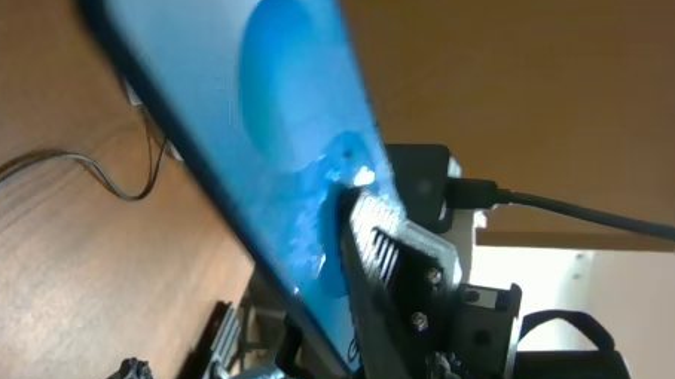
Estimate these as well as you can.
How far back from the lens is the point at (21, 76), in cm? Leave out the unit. 36.2
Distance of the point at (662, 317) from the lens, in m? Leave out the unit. 2.874
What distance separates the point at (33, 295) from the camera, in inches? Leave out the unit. 14.3
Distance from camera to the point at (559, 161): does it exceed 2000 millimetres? nope
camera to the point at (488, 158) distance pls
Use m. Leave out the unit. 0.910
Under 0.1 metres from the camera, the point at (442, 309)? nope
